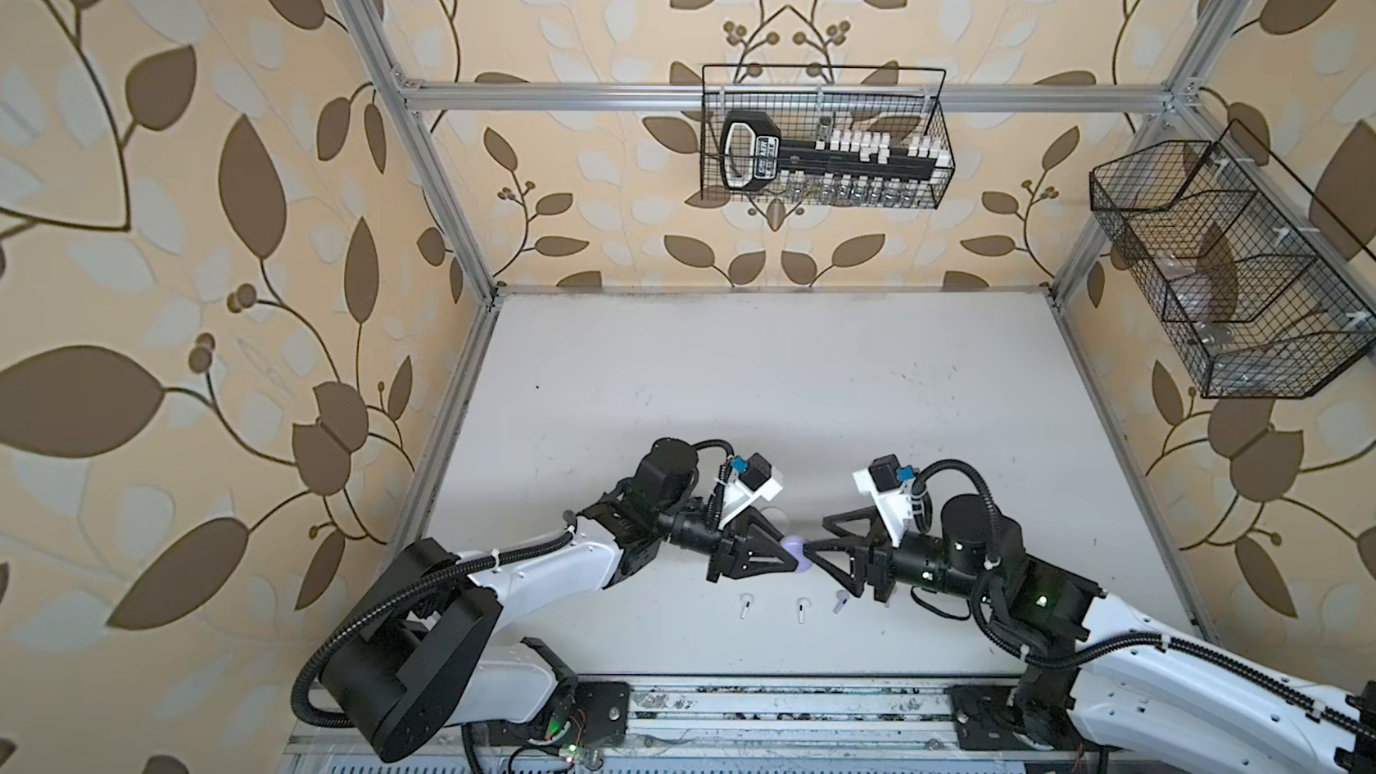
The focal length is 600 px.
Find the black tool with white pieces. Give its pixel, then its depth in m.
(755, 152), 0.847 m
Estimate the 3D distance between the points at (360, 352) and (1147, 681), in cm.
100.4
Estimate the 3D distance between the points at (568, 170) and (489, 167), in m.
0.134
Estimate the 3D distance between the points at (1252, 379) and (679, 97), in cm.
81.8
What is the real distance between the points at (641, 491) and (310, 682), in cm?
33.1
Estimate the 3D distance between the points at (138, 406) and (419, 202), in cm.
58.8
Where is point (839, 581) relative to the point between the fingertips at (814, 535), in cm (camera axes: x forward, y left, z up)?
-5.6, -2.0, -3.4
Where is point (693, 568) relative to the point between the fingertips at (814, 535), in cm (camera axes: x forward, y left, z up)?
-2.4, 14.4, -3.1
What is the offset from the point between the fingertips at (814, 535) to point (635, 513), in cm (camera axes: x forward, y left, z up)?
-3.9, 20.8, 3.7
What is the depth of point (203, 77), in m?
0.618
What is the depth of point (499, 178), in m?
1.066
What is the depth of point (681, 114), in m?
0.971
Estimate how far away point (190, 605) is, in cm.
61.3
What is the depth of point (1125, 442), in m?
1.058
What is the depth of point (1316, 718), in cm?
44.2
